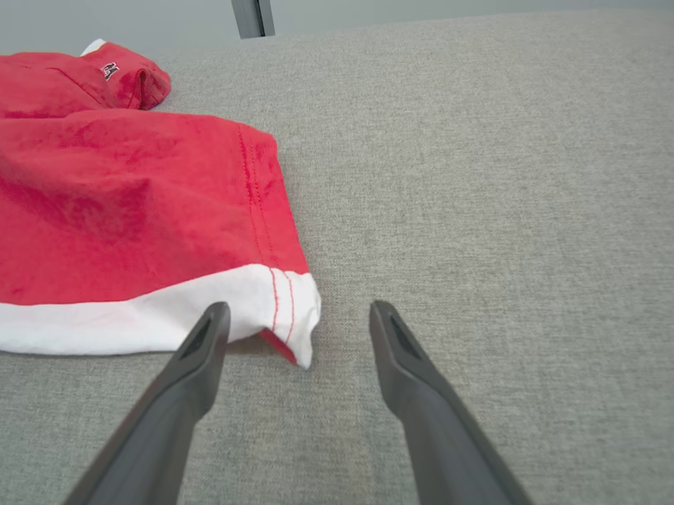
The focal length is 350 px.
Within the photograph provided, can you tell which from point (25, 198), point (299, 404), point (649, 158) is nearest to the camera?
point (299, 404)

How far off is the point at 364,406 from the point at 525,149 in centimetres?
15.1

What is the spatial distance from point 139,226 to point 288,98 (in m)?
0.141

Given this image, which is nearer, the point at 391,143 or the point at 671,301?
the point at 671,301

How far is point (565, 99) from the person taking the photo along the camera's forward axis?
215mm

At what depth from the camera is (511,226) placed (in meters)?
0.156

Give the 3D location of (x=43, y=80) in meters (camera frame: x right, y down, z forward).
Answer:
(-0.146, -0.087, 0.154)

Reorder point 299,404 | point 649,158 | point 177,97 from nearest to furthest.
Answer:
point 299,404, point 649,158, point 177,97

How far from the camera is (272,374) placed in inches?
4.80

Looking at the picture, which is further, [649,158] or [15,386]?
[649,158]

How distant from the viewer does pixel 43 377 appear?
12.3 cm

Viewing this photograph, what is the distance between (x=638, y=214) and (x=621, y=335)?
0.062 meters

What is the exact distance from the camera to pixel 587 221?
0.157 m

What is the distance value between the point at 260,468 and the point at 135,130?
0.142m

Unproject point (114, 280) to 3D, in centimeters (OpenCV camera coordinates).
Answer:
(-9.2, 1.2, 13.3)

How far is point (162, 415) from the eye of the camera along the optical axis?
63mm

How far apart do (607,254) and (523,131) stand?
0.081 metres

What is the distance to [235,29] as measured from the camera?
0.591 meters

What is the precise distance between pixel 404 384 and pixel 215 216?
3.45 inches

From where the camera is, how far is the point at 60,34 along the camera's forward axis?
56.8 centimetres

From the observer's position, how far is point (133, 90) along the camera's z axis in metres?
0.217

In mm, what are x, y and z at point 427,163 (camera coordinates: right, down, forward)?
(45, -45, 182)
